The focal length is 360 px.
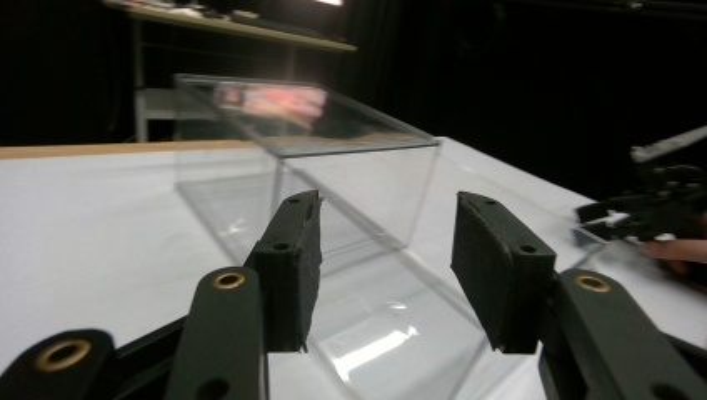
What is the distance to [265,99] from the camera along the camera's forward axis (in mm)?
319

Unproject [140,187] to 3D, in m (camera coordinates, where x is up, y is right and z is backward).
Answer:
(0.013, -0.210, -0.355)

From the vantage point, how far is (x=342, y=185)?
25.9 centimetres

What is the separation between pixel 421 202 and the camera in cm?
33.2

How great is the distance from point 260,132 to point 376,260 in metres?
0.16

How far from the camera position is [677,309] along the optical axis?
36.0 centimetres

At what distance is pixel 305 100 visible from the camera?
1.146 ft

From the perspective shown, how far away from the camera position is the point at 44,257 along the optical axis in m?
0.25

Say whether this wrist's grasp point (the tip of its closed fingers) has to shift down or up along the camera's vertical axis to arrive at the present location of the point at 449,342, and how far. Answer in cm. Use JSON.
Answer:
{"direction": "down", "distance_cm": 9.4}

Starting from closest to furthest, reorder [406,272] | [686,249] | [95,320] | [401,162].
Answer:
[95,320]
[401,162]
[406,272]
[686,249]

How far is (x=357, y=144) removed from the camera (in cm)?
25.3

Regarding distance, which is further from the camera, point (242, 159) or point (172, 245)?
point (172, 245)

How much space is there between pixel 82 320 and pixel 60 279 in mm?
44

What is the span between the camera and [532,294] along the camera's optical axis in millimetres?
73

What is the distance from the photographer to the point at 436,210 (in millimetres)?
447

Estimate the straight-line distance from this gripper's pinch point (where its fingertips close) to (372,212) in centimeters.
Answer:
18.6

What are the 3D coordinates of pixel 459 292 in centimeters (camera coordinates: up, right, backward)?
(-7.9, 9.1, -31.2)

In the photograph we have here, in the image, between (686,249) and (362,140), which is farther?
(686,249)

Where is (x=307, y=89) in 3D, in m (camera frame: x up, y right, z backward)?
(0.124, -0.051, -0.403)

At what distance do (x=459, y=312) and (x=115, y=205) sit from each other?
1.013 ft

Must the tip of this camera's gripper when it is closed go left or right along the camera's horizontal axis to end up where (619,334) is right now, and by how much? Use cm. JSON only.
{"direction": "right", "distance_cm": 3.1}

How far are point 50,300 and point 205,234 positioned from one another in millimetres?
113

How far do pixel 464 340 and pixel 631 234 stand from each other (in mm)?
268

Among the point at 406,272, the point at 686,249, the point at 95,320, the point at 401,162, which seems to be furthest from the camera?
the point at 686,249

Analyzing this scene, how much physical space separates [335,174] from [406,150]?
65mm

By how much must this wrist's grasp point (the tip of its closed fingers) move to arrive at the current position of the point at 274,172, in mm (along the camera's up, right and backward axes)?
(24, -57, -101)

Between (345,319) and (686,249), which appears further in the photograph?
(686,249)
